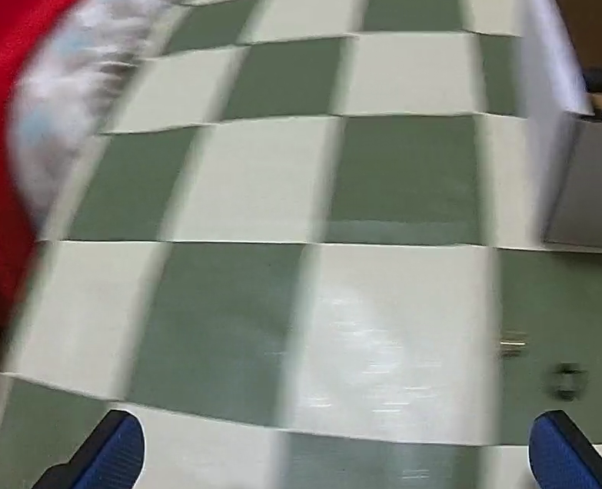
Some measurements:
Depth estimate for the checkered table located at (253,184), please. Roughly is fine.
Answer: 236 millimetres.
What's the depth of pixel (360,94) in this frame? Roughly is fine.
Answer: 254 millimetres.
From where this photo was taken, how far away is pixel (370,484)? Roughly is fine.
Answer: 149 millimetres.
Estimate the true distance between the checkered table located at (253,184) and pixel (97,354). Roughly is fine.
Answer: 113 millimetres.
